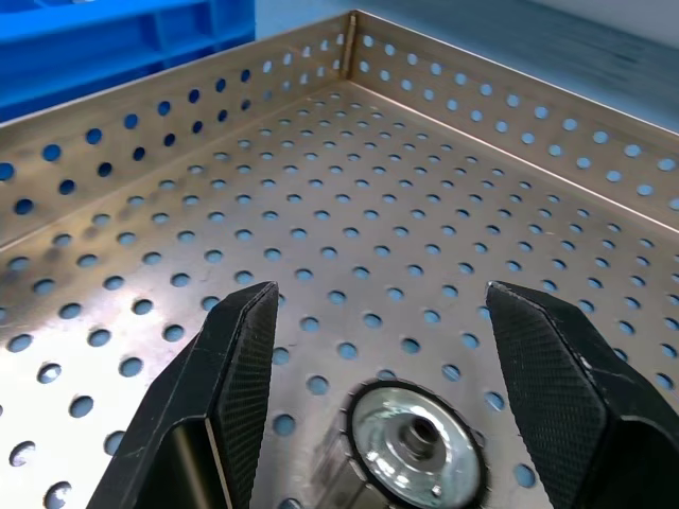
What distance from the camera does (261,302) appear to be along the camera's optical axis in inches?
3.46

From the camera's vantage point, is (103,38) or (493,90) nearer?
(103,38)

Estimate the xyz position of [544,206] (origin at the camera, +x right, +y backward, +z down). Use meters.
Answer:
(0.101, -0.196, -0.024)

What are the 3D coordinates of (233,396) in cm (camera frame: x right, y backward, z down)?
(-1.6, -6.6, 2.2)

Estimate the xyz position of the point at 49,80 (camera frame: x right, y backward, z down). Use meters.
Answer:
(-0.097, -0.138, -0.060)

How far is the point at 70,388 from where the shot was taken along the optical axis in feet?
0.37

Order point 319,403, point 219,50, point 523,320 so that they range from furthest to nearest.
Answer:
point 219,50
point 319,403
point 523,320

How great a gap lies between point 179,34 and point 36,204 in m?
0.09

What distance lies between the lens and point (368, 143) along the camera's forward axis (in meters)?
0.21

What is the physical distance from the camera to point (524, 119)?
21.6 centimetres

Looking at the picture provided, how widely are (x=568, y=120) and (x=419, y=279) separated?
12.8cm

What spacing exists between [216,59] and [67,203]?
84mm

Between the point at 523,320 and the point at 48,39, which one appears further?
the point at 48,39

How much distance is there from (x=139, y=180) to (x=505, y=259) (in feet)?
0.51

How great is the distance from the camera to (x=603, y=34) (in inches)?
15.55

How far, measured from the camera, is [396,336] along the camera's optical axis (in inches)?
5.31

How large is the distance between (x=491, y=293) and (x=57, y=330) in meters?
0.12

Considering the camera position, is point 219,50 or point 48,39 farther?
point 219,50

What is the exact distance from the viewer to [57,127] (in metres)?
0.14

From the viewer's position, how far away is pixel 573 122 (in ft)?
0.67

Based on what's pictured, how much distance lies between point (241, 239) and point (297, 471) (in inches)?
3.38

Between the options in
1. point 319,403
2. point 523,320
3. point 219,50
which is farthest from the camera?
point 219,50

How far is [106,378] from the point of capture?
0.12 m
